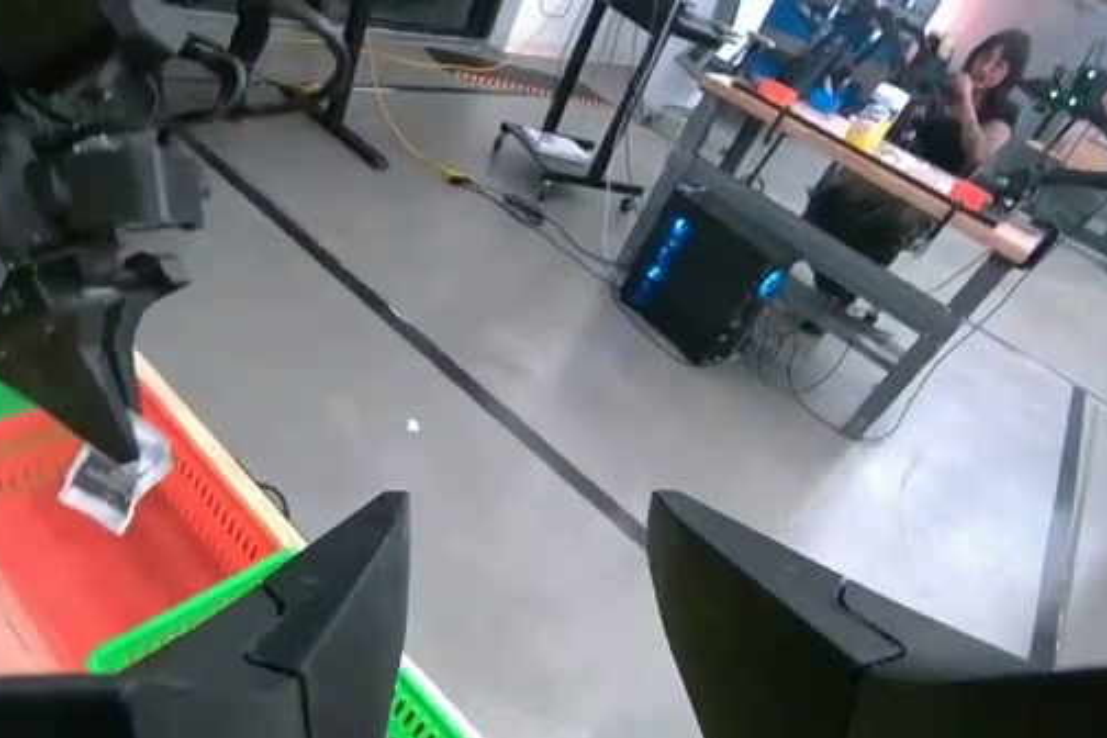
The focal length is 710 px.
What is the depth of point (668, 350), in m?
2.708
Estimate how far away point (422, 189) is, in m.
3.045
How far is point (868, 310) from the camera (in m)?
2.911
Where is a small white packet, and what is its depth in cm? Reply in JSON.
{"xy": [104, 490], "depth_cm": 33.6}
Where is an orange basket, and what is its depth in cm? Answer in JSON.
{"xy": [95, 580], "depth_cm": 37.9}
